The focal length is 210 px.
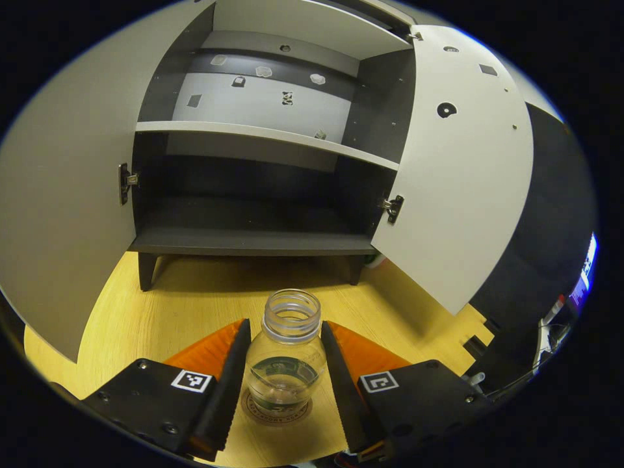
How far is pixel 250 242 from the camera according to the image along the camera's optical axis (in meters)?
0.31

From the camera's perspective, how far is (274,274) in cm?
44.1

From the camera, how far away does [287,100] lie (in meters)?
0.43

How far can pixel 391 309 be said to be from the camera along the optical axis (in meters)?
0.42

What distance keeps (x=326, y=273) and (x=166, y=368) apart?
0.45 metres

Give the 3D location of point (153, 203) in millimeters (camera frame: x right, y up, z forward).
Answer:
(-319, 73, 328)

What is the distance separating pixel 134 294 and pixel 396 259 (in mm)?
489

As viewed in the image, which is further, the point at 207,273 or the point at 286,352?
the point at 207,273

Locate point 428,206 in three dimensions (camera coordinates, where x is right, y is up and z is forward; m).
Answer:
(0.187, 0.050, 0.295)

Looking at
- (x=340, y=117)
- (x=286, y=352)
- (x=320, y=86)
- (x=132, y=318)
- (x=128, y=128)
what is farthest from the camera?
(x=340, y=117)

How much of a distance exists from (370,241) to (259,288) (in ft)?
0.82

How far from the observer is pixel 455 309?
23.6cm

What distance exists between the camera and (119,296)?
0.24 m

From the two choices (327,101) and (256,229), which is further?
(327,101)

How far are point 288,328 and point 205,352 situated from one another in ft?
0.17

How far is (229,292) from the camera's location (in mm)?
356

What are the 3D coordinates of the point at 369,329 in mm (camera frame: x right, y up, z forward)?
(117, -209, 355)

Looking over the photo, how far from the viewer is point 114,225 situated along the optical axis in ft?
0.52

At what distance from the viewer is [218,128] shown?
20.5 centimetres

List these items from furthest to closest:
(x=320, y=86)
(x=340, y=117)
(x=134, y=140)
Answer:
(x=340, y=117) > (x=320, y=86) > (x=134, y=140)

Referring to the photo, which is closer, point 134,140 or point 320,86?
point 134,140

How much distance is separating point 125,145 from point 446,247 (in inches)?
17.88

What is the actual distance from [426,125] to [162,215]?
1.667 ft
